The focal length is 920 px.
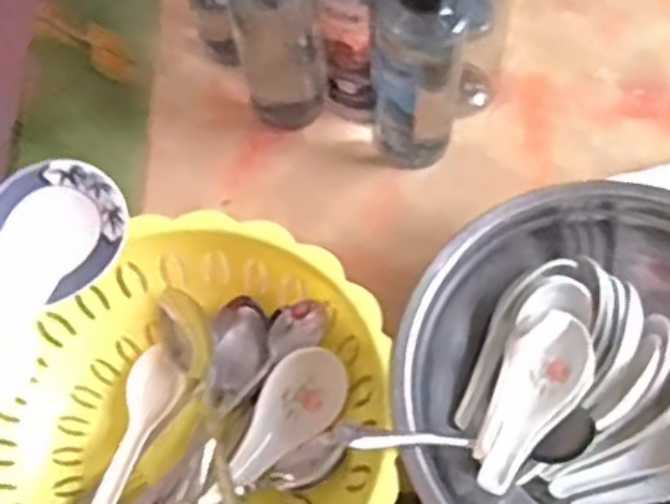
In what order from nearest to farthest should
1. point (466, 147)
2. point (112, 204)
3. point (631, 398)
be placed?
point (112, 204)
point (631, 398)
point (466, 147)

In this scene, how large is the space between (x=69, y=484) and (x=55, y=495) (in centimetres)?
1.0

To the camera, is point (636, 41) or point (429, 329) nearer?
point (429, 329)

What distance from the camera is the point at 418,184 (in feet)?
2.11

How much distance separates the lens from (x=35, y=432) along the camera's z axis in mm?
564

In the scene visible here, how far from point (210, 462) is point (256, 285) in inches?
4.39

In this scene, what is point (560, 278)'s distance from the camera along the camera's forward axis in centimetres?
55.7

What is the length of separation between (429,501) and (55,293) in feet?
0.74

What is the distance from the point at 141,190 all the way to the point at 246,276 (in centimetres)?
11.8

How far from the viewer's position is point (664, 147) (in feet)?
2.12

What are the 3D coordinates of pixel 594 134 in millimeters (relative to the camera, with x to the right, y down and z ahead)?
(190, -87, 661)

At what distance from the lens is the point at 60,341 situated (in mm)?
582

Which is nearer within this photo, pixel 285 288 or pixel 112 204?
pixel 112 204

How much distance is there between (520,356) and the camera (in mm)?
533

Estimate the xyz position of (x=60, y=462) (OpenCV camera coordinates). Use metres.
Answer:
(-0.161, 0.125, 0.567)

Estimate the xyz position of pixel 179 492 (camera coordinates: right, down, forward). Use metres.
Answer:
(-0.090, 0.142, 0.554)

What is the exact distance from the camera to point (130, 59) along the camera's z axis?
703mm

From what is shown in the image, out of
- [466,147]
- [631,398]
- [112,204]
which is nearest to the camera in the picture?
[112,204]

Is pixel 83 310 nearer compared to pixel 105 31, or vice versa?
pixel 83 310

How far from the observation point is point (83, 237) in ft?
1.60

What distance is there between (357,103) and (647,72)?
0.22m

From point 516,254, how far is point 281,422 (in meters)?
0.18

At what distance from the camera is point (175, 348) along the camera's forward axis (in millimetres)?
593
